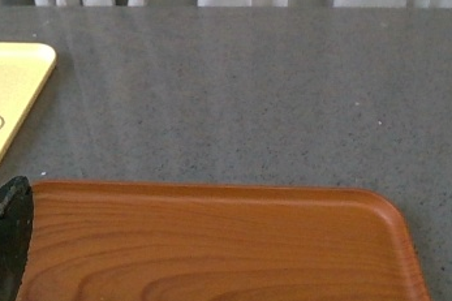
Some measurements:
Q: Give the straight-line distance between the brown wooden tray at <156, 282> and the tool tip. Report lengths in meters. Return JSON.
A: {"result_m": 0.280}
